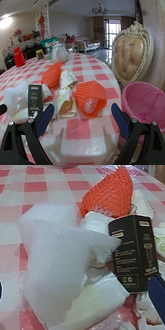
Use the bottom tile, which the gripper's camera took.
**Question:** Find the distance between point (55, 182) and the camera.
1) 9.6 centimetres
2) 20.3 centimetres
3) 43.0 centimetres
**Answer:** 3

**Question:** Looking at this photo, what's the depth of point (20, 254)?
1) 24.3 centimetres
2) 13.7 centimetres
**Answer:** 1

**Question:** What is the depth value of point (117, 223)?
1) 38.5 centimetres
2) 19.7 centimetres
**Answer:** 2

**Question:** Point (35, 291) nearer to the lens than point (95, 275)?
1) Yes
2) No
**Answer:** 1

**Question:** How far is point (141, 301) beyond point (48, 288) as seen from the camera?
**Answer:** 3.1 centimetres

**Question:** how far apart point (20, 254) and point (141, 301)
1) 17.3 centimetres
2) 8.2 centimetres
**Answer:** 1

